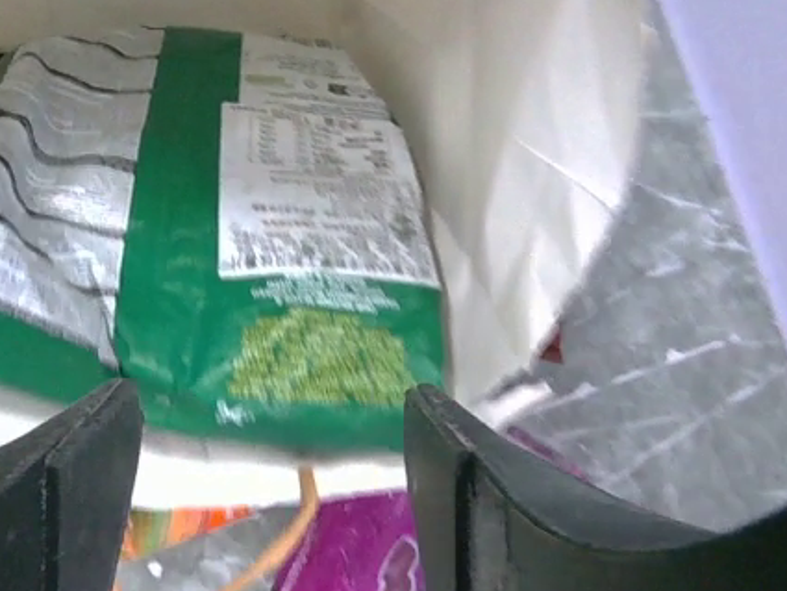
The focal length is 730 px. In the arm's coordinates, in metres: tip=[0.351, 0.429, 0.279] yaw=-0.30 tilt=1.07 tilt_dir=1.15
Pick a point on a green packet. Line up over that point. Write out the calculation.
Green packet: pixel (176, 208)
Going straight down, the gripper lands at: (235, 403)
Gap right in the picture: about -0.018 m
Gap up in the picture: about 0.069 m
Picture right, in the arm's axes = (cos(yaw), sin(yaw)) = (cos(-0.30), sin(-0.30)) = (0.955, -0.296)
Picture up, in the arm's axes = (-sin(yaw), cos(yaw)) = (0.296, 0.955)
Move = gap right * picture right + gap up * picture up = -0.018 * (0.955, -0.296) + 0.069 * (0.296, 0.955) = (0.003, 0.071) m
New position = tip + move = (0.351, 0.429) + (0.003, 0.071) = (0.354, 0.500) m
Distance to move = sqrt(0.003^2 + 0.071^2) = 0.071 m
Lined up already (within 0.02 m)? 0.071 >= 0.02, so no
